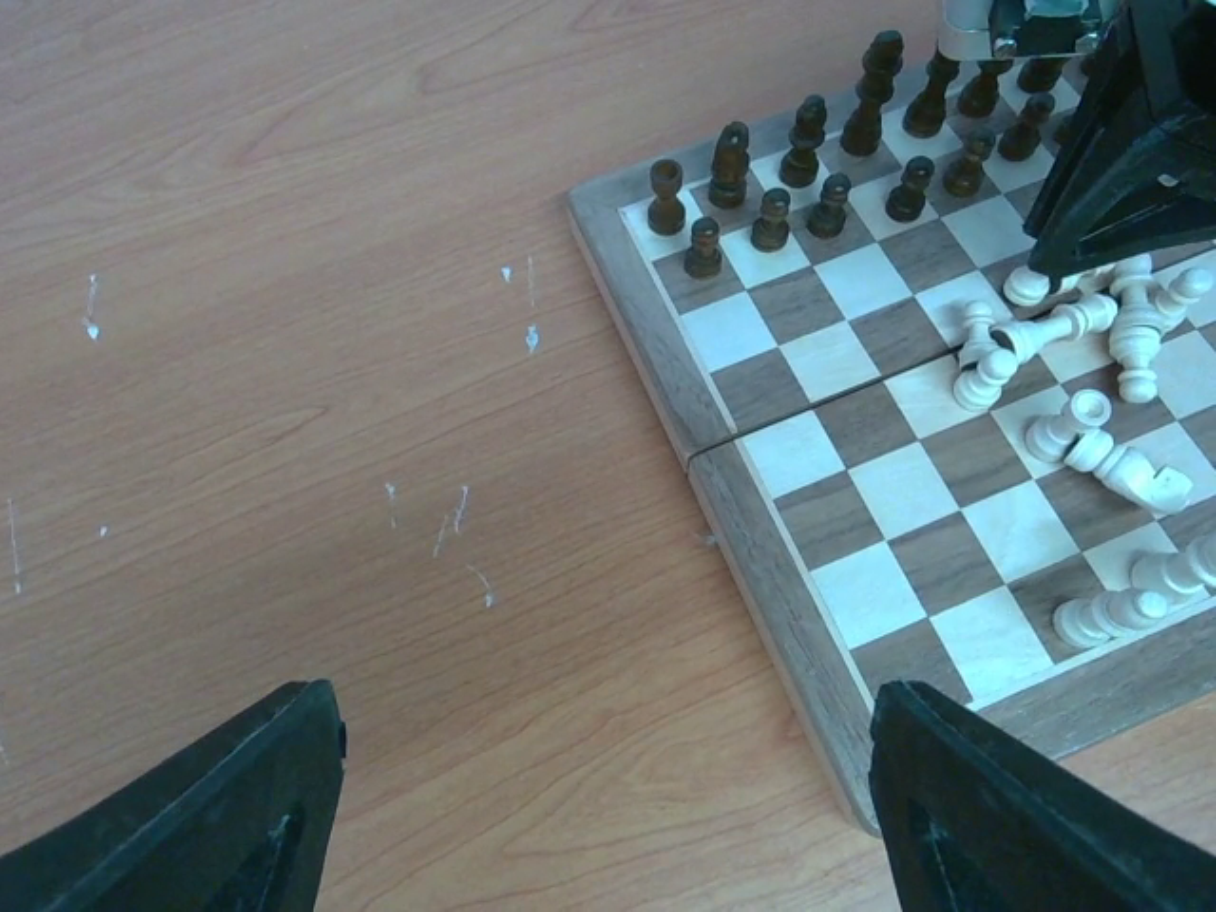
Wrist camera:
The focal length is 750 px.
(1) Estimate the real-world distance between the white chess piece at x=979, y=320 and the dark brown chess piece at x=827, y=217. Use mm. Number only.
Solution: 74
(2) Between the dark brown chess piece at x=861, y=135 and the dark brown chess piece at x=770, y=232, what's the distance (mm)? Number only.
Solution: 67
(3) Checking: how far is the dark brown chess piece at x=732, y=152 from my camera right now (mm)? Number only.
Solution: 302
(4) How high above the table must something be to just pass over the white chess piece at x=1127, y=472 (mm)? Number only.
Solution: 45
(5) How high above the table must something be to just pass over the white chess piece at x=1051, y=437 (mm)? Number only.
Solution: 56
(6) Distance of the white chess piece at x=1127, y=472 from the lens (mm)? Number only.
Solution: 254
